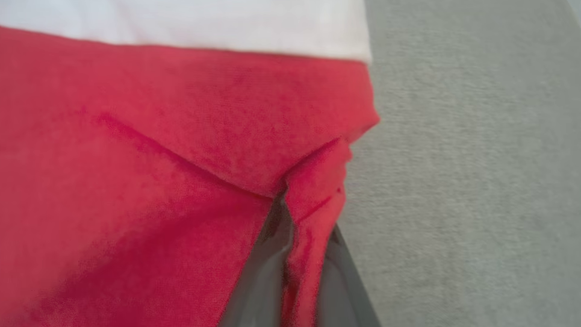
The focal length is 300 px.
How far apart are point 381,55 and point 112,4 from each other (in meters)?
0.146

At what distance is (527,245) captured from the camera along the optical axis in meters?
0.130

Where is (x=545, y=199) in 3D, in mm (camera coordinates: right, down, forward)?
(131, 18, 140)

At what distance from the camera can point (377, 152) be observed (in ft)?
0.458

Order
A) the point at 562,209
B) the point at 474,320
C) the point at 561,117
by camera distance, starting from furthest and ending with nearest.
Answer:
1. the point at 561,117
2. the point at 562,209
3. the point at 474,320

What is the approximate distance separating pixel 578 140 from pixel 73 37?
0.929 ft

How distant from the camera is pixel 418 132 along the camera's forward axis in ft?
0.478

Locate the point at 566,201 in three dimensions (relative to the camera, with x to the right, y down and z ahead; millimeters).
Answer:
(145, 19, 141)

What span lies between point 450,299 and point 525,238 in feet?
0.169

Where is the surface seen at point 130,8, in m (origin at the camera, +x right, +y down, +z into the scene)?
(-0.085, -0.082, 0.166)

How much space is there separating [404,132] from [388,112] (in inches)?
0.51

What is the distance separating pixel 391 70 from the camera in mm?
159

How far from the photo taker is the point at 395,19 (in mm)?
174

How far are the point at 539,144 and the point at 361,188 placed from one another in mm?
108

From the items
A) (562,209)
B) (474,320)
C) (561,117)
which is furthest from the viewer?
(561,117)

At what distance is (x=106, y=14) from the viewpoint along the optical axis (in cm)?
16.4

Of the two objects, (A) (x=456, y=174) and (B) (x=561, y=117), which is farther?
(B) (x=561, y=117)

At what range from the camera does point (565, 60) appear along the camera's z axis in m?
0.182

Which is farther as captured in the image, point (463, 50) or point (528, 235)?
point (463, 50)

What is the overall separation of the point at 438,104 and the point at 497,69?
0.053 metres

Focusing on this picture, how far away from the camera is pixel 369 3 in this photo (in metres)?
0.178

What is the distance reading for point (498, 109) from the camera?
15.7cm

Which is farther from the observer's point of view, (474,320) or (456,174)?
(456,174)
